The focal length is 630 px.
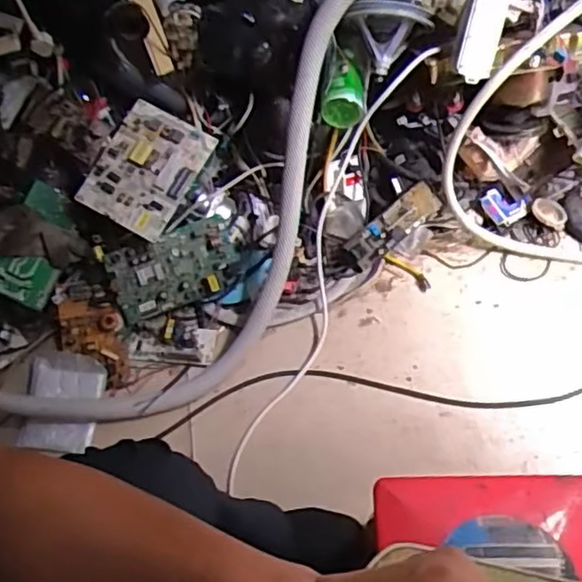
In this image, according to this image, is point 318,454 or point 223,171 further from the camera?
point 223,171

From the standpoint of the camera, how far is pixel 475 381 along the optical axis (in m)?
1.022

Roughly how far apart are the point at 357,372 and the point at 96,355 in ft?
1.425

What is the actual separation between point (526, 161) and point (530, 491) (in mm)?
620

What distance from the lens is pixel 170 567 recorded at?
0.355 meters

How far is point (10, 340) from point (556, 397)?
0.898m

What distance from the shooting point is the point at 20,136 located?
41.42 inches

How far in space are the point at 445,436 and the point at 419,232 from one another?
0.361 m

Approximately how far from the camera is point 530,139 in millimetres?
1093

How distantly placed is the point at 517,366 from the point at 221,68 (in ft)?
2.252

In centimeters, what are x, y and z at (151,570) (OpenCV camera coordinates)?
(-7.9, 15.8, 35.9)

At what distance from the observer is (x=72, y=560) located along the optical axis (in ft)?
1.229

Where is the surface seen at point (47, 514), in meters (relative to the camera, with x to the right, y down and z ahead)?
(-0.147, 0.135, 0.384)

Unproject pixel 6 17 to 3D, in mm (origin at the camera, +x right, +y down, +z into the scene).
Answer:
(-390, -375, 859)

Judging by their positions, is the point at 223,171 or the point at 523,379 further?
the point at 223,171

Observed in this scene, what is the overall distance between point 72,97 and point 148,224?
0.866 ft

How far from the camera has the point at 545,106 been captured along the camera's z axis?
3.482ft

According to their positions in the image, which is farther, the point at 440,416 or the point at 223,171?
the point at 223,171

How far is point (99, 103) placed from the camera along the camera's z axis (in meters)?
1.006

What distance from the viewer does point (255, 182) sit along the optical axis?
1.152 m

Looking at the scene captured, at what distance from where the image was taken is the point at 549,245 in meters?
1.137
